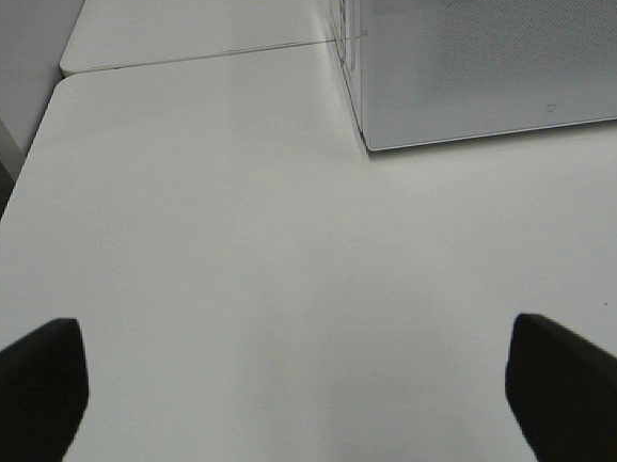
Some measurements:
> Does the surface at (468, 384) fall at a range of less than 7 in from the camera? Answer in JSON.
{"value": false}
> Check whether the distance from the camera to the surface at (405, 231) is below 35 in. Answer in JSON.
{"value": true}
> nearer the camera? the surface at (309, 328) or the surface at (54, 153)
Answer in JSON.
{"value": "surface at (309, 328)"}
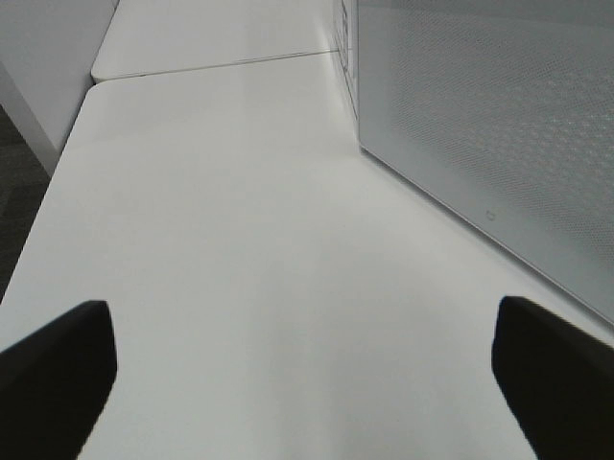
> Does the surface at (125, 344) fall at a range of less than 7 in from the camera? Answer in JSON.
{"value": false}
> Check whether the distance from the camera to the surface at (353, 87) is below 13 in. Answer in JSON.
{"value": false}
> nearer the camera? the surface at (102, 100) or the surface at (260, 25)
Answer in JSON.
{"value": "surface at (102, 100)"}
